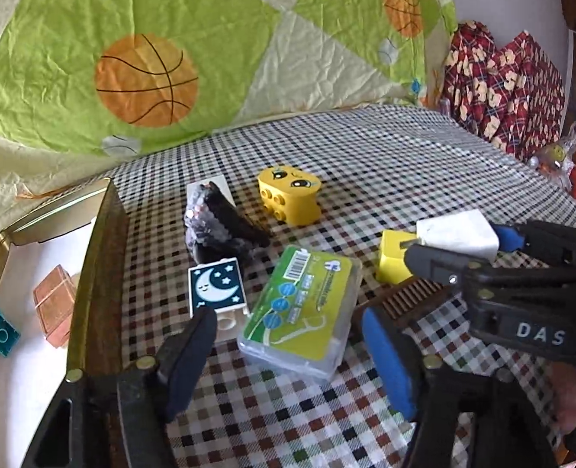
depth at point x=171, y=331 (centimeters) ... 15.0
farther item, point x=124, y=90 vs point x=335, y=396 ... point x=124, y=90
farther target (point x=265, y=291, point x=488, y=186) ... point x=488, y=186
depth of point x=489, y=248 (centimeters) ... 12.2
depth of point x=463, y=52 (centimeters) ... 50.6
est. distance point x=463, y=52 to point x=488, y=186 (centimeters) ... 57.6
